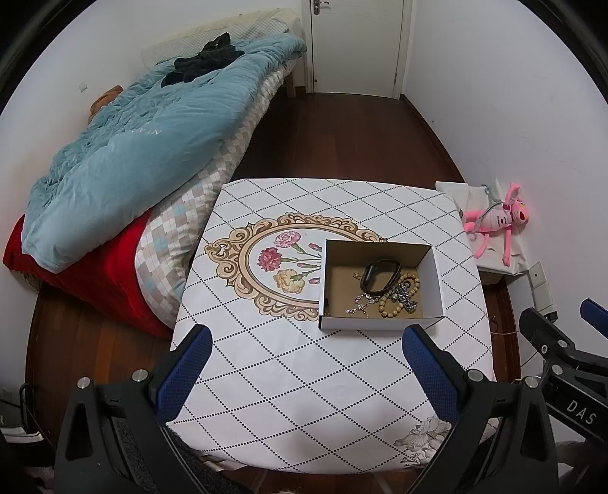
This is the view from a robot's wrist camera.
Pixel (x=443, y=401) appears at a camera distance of 6 cm.
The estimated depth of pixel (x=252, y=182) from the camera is 53 cm.
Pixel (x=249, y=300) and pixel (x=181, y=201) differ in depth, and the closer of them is pixel (x=249, y=300).
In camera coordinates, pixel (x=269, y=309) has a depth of 37 cm.
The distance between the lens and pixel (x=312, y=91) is 184 cm.
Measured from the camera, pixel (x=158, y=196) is 43 cm away.
